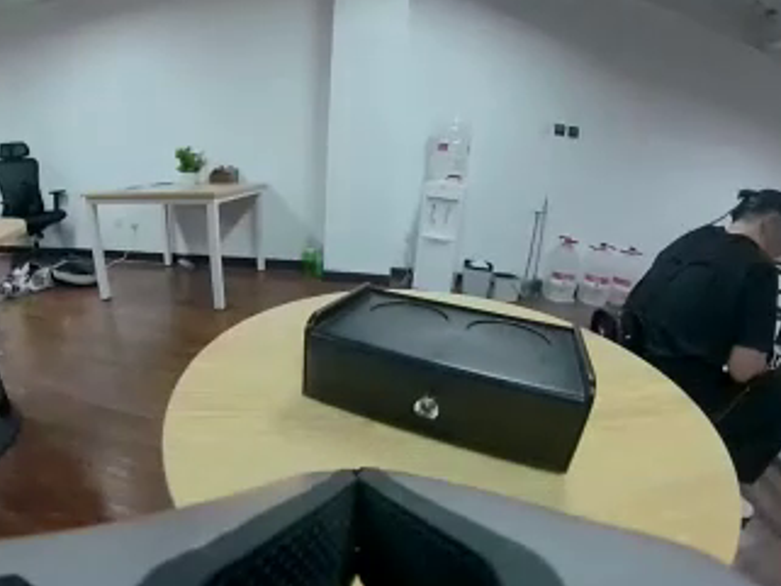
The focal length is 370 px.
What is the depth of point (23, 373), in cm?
141.6
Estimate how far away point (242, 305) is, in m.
2.398
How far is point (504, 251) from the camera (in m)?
2.836
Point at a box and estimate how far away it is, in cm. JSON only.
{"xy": [473, 378], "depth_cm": 26.8}
